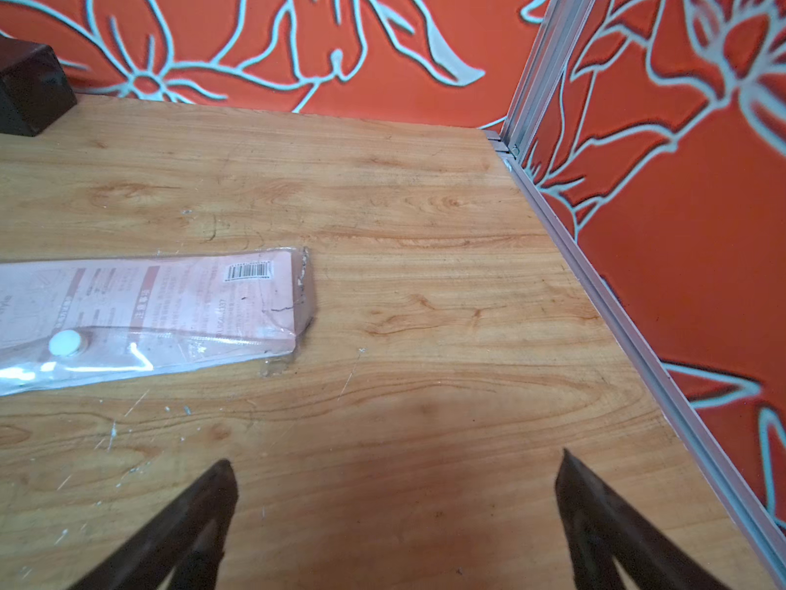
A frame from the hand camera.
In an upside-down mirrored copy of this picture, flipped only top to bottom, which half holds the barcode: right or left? left
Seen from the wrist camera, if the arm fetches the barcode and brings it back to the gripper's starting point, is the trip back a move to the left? no
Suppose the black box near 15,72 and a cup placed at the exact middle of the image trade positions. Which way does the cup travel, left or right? left
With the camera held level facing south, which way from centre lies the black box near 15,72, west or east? east
